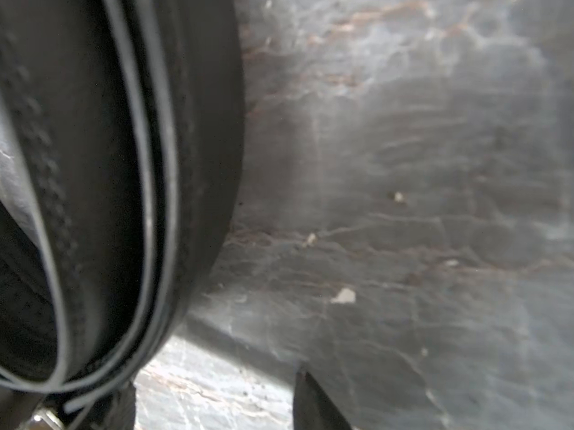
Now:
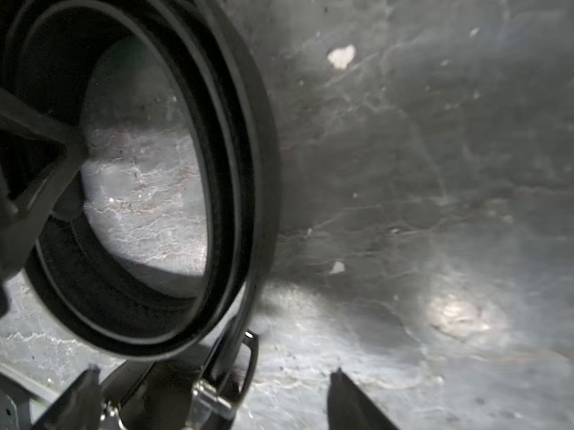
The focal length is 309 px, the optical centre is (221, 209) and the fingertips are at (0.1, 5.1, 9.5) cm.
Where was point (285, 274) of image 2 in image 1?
[264, 288]
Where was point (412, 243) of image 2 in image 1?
[476, 286]
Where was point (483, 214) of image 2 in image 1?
out of view
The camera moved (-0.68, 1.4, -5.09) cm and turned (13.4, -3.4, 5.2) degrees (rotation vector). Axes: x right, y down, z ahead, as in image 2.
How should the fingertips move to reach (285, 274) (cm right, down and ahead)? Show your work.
Match in image 1: (264, 288)
Lens distortion: small
Corrected for the turn = (264, 288) rotated by (-13.4, 3.4, -5.2) degrees = (299, 367)
Shift in y = 367 - 274 = 93 px
Pixels from centre = 367 - 209 = 158 px
Depth = (focal length * move down - pixels from centre * move ahead) / shift = (309 * 1.4 - 158 * (-5.09)) / 93 = (432.6 - (-804.22)) / 93 = 1236.82 / 93 = 13.3 cm
Right of the camera ≈ 2.7 cm
Down from the camera ≈ 2.6 cm
Offset = (right, down, depth) - fingertips = (2.7, 2.6, 13.3) - (0.1, 5.1, 9.5) = (2.6, -2.5, 3.8) cm
Between the fingers? no
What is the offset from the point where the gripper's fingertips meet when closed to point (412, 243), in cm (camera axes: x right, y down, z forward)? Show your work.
Match in image 1: (476, 286)
Lens distortion: small
Corrected for the turn = (476, 286) rotated by (-13.4, 3.4, -5.2) degrees = (543, 347)
Shift in x = 543 - 412 = 131 px
Pixels from centre = 543 - 221 = 322 px
Depth = (focal length * move right - pixels from centre * move ahead) / shift = (309 * (-0.68) - 322 * (-5.09)) / 131 = (-210.12 - (-1638.98)) / 131 = 1428.86 / 131 = 10.9 cm
Right of the camera = (x - centre x) * depth / focal length = (412 - 221) * 10.9 / 309 = 6.7 cm
Down from the camera = (y - centre y) * depth / focal length = (243 - 209) * 10.9 / 309 = 1.2 cm
Offset = (right, down, depth) - fingertips = (6.7, 1.2, 10.9) - (0.1, 5.1, 9.5) = (6.6, -3.9, 1.4) cm
Between the fingers? no
